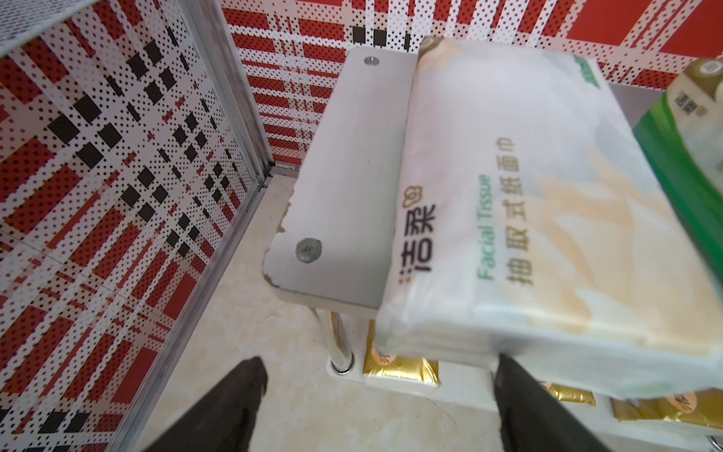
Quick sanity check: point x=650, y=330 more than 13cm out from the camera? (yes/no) No
